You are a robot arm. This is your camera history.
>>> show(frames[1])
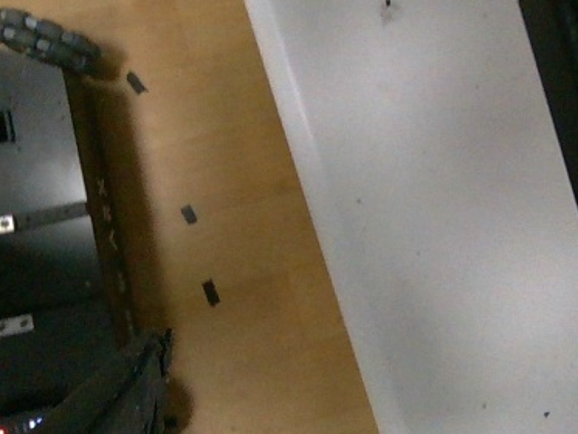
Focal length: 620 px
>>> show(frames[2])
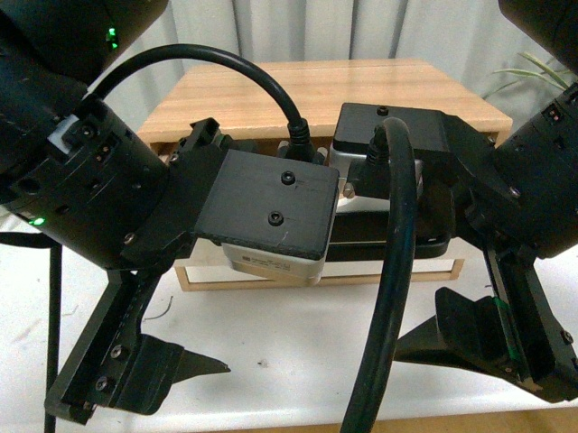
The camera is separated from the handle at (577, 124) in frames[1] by 8.7 cm.
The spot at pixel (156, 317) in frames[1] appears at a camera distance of 104.2 cm.
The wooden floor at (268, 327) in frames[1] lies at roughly 104.0 cm from the camera.
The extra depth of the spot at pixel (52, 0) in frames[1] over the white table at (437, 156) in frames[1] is 80.5 cm.
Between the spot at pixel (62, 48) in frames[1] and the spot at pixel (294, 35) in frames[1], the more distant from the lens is the spot at pixel (62, 48) in frames[1].
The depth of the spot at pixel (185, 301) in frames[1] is 104.1 cm.
